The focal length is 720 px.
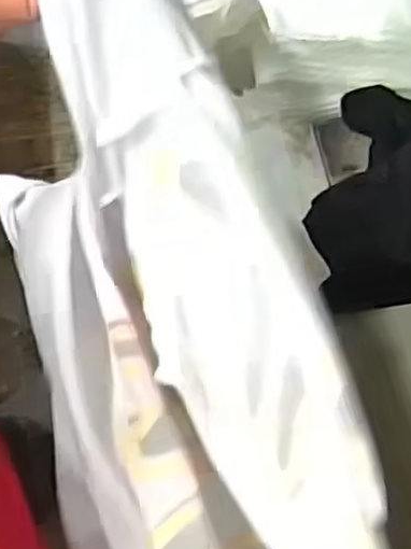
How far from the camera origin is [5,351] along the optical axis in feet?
4.524

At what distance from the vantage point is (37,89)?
5.129ft

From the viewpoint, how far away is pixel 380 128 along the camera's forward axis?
2.251ft

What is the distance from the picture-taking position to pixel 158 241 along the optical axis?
1.617 feet

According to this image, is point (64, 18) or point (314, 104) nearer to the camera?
point (64, 18)

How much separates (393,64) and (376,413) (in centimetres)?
29.9

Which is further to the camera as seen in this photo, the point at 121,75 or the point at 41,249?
the point at 41,249

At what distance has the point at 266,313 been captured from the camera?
0.488 m

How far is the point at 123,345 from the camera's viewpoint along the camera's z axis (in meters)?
0.484

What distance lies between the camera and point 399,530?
1.664 feet

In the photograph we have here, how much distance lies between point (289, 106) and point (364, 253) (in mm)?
153

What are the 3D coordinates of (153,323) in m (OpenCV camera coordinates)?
(-0.035, 0.031, 0.485)

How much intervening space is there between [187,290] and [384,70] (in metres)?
0.296

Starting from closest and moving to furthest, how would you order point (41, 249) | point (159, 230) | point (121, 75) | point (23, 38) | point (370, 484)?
point (370, 484), point (121, 75), point (159, 230), point (41, 249), point (23, 38)

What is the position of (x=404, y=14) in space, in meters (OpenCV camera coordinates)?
(0.153, -0.201, 0.553)

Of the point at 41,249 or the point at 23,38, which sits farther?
the point at 23,38

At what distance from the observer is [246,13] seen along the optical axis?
63.4 cm

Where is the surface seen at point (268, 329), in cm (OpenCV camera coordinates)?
(4.0, 3.5, 49.2)

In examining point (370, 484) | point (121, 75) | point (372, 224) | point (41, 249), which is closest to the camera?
point (370, 484)

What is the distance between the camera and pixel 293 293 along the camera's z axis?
483 millimetres

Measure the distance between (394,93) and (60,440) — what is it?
41.7cm

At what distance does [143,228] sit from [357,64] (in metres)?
0.270

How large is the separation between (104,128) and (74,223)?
0.099m
